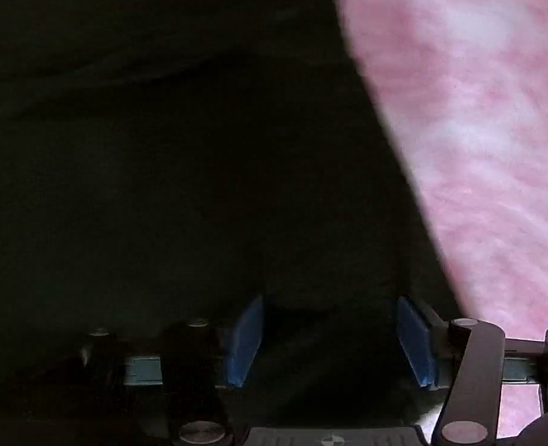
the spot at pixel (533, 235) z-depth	7.3 in
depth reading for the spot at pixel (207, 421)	2.6 in
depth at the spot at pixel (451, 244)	7.4 in
